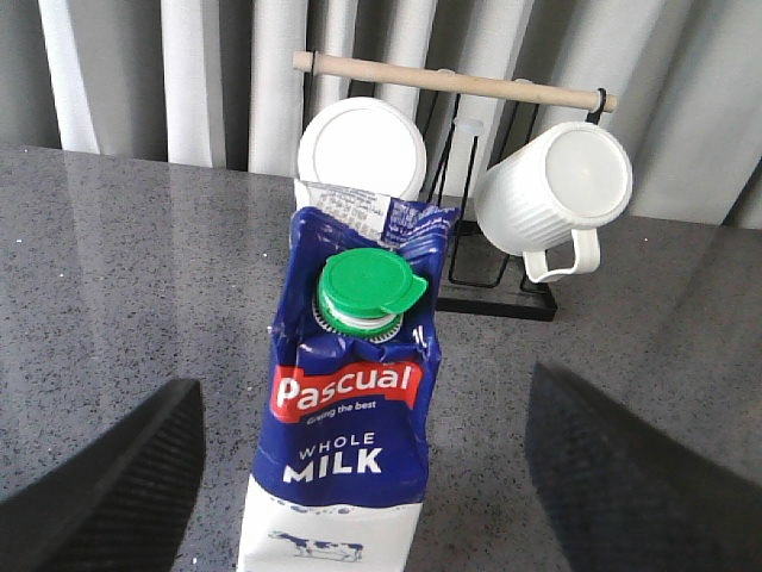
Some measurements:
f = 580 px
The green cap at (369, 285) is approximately 3.1 centimetres in width.
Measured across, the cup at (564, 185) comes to 8.0 centimetres.
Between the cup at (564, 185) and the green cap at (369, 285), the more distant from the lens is the cup.
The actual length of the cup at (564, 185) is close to 11.5 centimetres.
